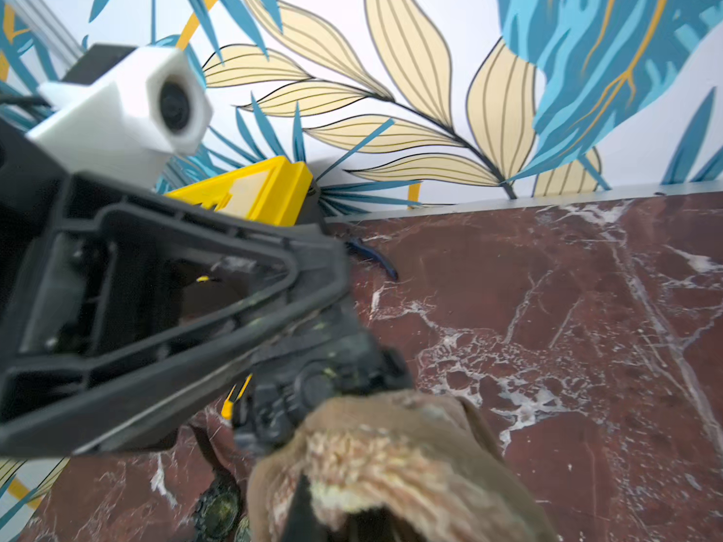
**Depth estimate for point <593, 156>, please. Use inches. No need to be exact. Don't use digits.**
eighteen inches

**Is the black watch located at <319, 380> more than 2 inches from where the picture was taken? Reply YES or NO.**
YES

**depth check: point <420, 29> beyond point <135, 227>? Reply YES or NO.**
YES

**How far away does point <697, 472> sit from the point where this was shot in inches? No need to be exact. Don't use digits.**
eleven inches

